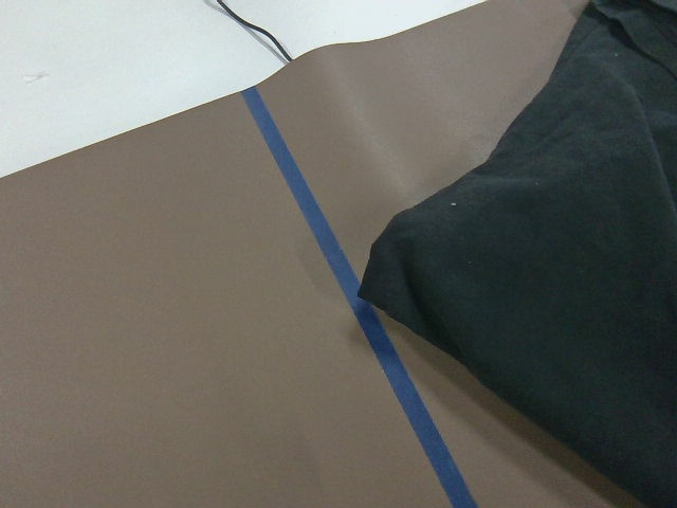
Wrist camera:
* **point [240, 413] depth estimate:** 23.7 cm
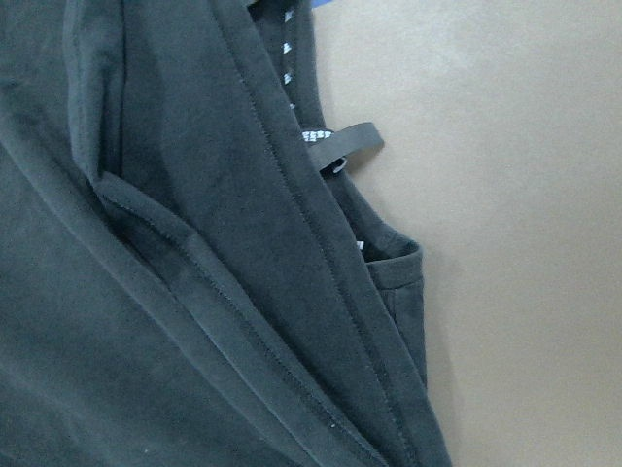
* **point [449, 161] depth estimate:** 25.8 cm
